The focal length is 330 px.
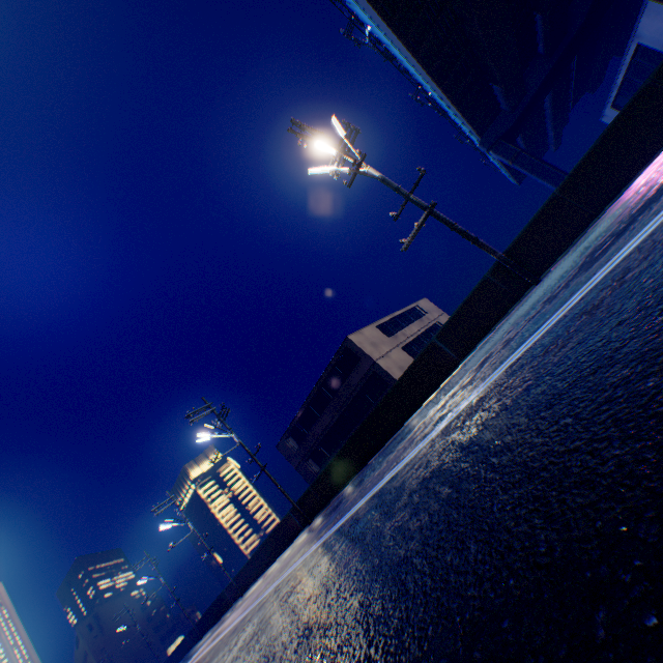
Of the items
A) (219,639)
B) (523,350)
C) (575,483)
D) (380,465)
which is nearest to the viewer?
(575,483)

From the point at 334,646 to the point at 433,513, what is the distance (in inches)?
34.1

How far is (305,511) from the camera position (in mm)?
18594

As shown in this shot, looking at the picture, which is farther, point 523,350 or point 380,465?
point 380,465

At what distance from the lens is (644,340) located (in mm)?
1400

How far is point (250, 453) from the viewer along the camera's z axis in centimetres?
1955

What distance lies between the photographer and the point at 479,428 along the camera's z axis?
104 inches

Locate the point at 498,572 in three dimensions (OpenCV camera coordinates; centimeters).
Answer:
(53, 76, 105)

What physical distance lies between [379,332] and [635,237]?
26.5 metres

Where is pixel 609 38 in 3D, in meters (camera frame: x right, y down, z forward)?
(42.63, -44.86, 50.81)

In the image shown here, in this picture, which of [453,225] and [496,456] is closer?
[496,456]

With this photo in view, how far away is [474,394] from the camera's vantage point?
4.12 meters

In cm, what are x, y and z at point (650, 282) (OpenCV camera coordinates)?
(180, -28, 188)

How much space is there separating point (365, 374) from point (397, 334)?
6.42 metres

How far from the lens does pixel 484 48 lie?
79.3 feet

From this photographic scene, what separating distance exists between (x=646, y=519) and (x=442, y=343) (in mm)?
11720

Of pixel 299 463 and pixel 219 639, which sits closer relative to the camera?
pixel 219 639

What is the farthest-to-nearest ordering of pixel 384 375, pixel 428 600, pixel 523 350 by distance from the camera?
pixel 384 375 > pixel 523 350 > pixel 428 600

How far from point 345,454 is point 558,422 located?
1539cm

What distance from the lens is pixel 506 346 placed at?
505 cm

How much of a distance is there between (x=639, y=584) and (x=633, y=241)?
349 cm

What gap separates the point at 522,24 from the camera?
28297 millimetres

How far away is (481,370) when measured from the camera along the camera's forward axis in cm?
543
